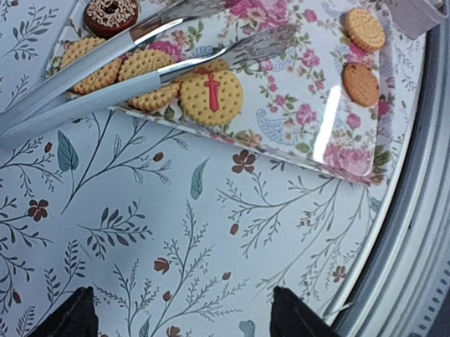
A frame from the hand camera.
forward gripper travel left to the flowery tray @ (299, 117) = 0.148 m
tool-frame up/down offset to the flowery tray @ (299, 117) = up by 0.025 m
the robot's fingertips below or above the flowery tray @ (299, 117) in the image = below
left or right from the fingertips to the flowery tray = right
